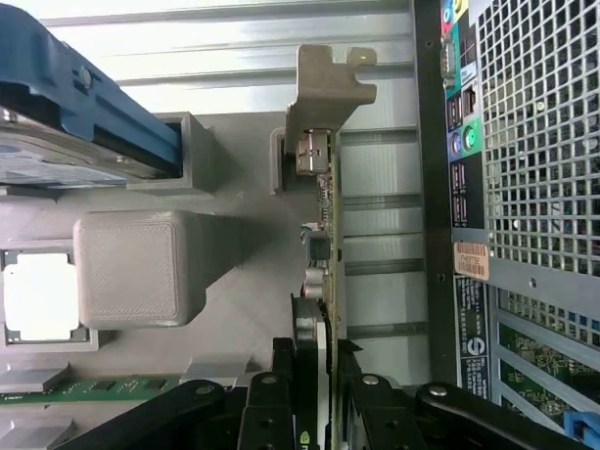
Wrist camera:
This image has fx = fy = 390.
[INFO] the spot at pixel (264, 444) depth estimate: 7 centimetres
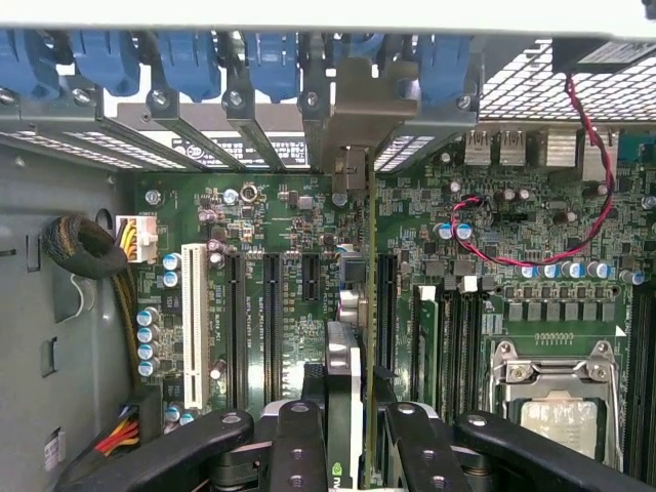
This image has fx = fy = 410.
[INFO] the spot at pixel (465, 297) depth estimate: 21 centimetres
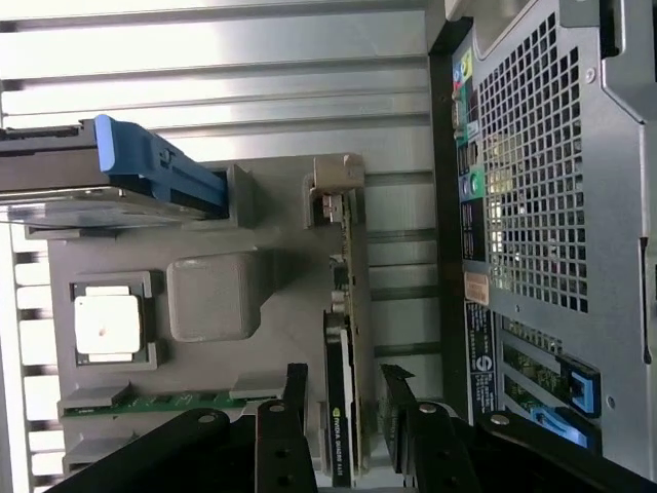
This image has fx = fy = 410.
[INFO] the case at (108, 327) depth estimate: 26 centimetres
